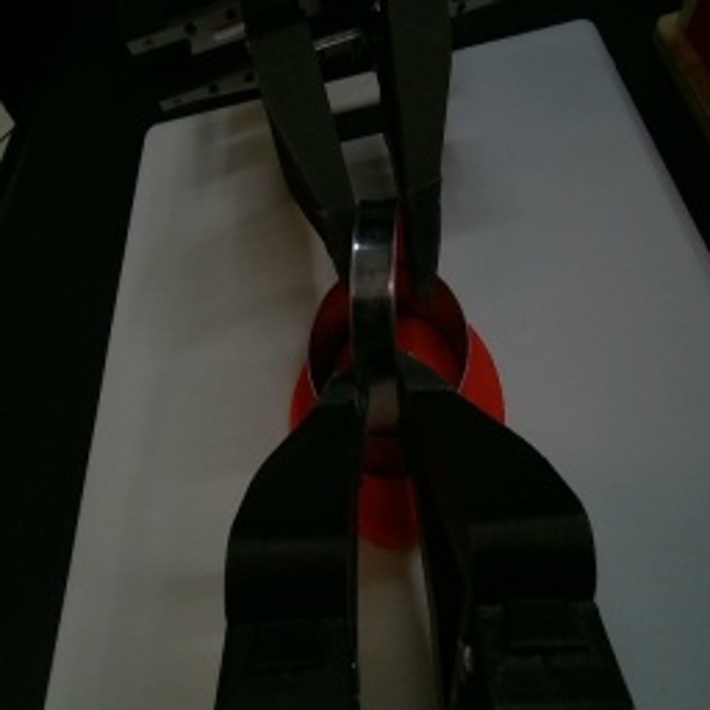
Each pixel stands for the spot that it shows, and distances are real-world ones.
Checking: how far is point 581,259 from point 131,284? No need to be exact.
approx. 20cm
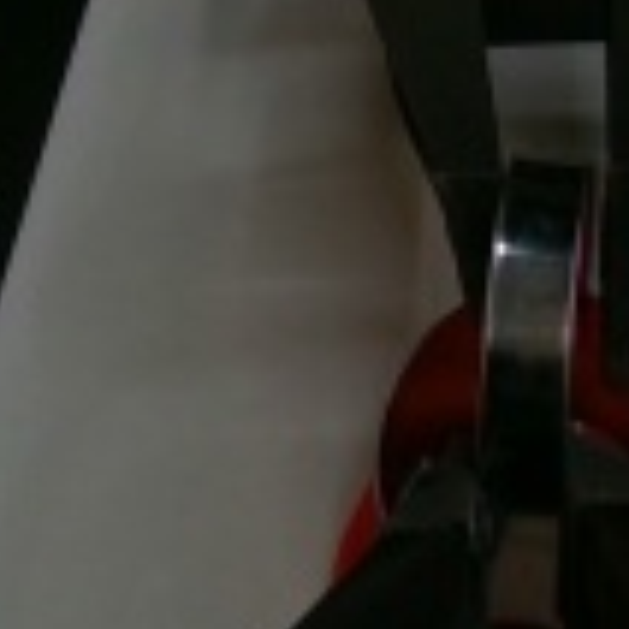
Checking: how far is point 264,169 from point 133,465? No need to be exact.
approx. 6cm
